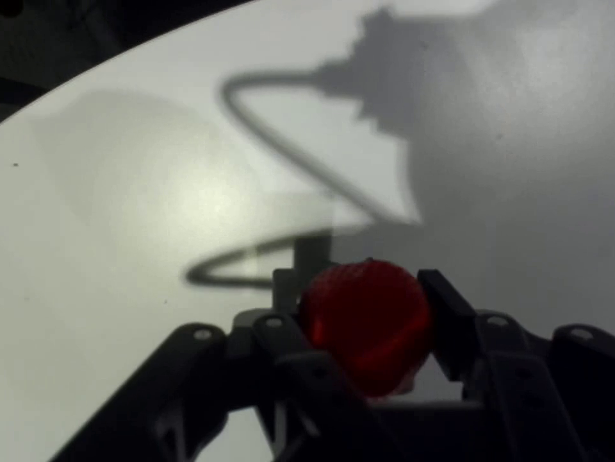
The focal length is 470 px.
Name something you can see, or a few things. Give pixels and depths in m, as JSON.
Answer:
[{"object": "red cup", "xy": [373, 333], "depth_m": 0.136}]

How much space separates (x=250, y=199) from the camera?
8.23 inches

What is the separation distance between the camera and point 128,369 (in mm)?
226

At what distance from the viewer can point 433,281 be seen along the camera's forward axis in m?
0.158

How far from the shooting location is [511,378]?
0.323ft

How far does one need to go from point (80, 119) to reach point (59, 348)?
0.113 meters

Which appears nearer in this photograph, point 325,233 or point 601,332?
point 601,332

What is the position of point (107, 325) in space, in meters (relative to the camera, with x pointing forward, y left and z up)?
(0.222, 0.097, -0.046)

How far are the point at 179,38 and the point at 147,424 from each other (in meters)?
0.167

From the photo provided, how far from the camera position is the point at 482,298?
213 mm

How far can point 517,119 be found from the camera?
199 mm

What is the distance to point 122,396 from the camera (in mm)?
92

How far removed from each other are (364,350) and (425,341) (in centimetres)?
2.0

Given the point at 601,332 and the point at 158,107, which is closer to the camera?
the point at 601,332

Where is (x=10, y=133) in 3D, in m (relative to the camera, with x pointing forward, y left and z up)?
(0.210, 0.139, 0.045)

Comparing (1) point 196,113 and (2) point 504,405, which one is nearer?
(2) point 504,405

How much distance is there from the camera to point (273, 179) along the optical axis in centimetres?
20.7

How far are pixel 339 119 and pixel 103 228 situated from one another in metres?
0.119
